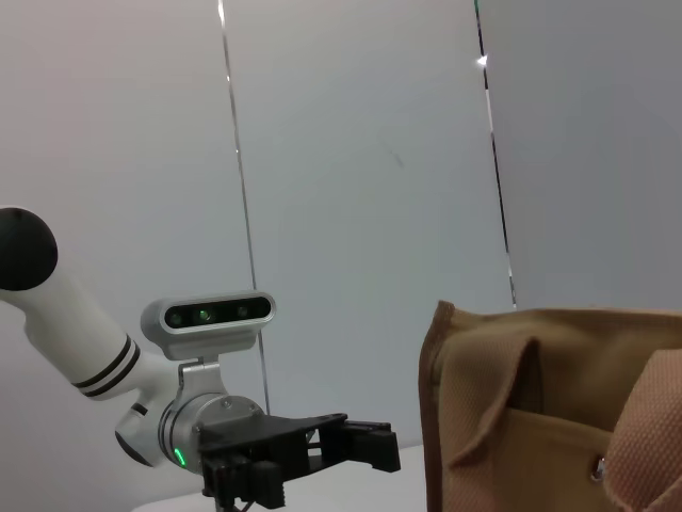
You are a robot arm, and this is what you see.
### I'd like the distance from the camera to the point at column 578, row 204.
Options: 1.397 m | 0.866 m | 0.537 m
0.866 m

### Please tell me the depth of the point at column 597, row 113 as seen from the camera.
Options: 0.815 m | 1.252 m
0.815 m

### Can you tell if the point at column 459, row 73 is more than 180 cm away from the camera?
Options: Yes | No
No

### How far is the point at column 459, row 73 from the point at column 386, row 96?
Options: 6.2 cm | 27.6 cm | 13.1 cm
13.1 cm

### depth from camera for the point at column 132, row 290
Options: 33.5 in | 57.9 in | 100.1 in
33.5 in

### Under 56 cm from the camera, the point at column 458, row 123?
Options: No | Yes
No

